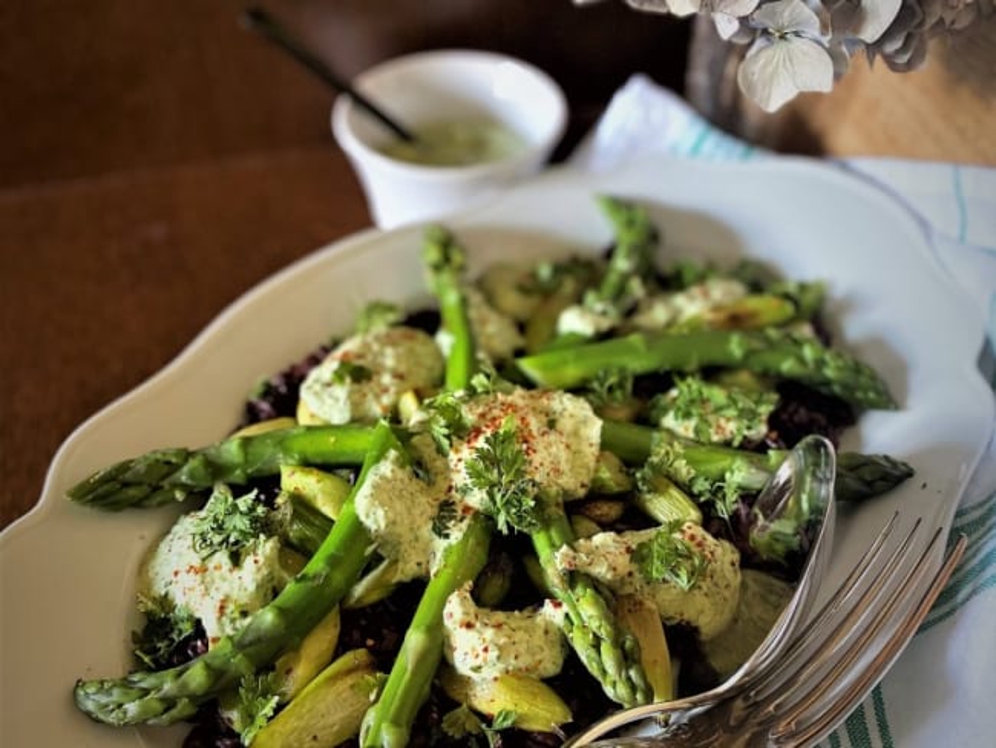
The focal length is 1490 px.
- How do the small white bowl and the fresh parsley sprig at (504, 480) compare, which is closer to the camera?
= fresh parsley sprig
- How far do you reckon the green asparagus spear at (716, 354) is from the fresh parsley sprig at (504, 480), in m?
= 0.093
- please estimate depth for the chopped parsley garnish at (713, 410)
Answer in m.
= 0.436
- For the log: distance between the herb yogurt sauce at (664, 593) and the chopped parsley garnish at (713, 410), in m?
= 0.067
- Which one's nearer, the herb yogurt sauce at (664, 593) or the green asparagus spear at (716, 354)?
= herb yogurt sauce
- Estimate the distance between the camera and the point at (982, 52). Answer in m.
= 0.445
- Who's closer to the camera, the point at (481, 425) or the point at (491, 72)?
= point at (481, 425)
